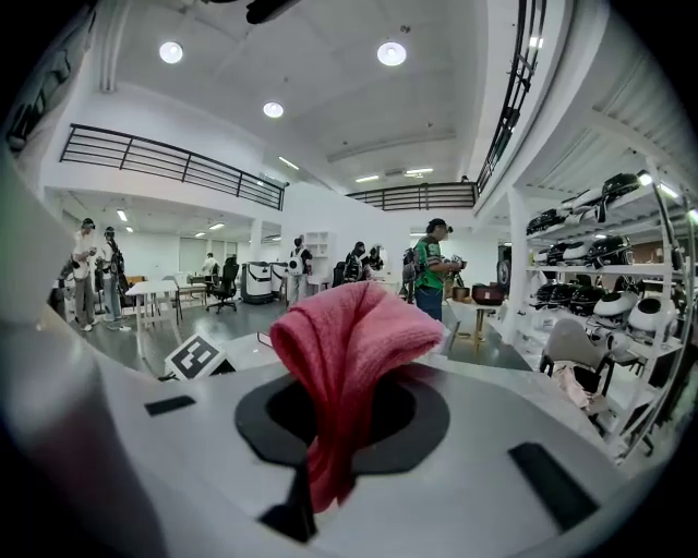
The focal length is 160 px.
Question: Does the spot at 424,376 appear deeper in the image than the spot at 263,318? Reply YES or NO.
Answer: NO

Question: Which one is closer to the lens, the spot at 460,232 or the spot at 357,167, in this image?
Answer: spot at 460,232

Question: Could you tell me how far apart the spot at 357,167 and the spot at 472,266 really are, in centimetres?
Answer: 555

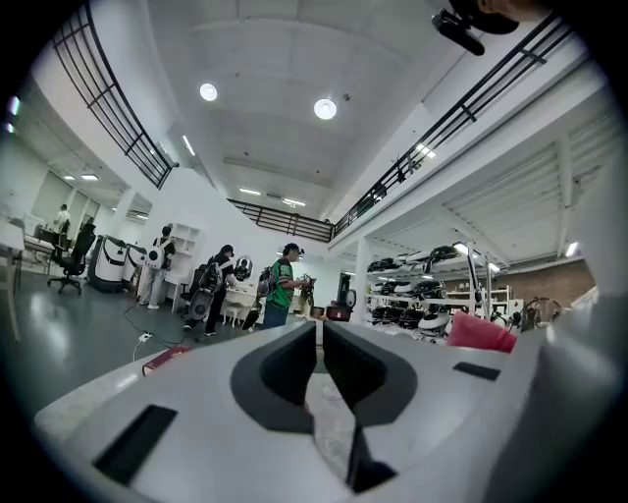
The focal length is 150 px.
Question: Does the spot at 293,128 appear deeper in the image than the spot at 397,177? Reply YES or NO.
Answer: YES

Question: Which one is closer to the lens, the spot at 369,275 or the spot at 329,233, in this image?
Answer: spot at 369,275

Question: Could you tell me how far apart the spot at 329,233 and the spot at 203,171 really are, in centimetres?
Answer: 549

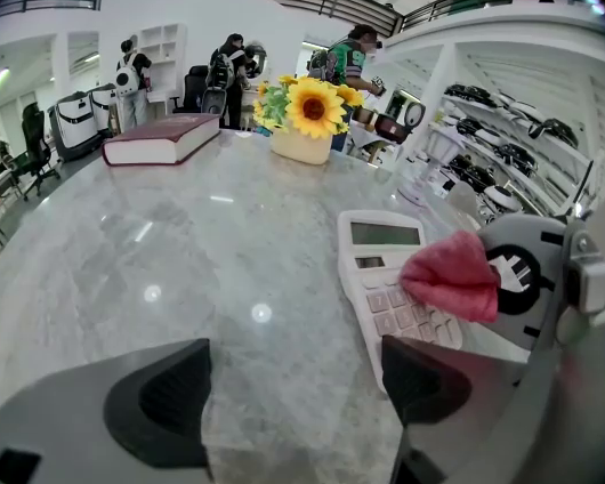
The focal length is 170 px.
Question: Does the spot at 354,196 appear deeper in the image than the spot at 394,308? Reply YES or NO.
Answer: YES

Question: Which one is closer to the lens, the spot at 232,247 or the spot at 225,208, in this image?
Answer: spot at 232,247

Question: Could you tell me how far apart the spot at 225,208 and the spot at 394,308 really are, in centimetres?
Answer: 19

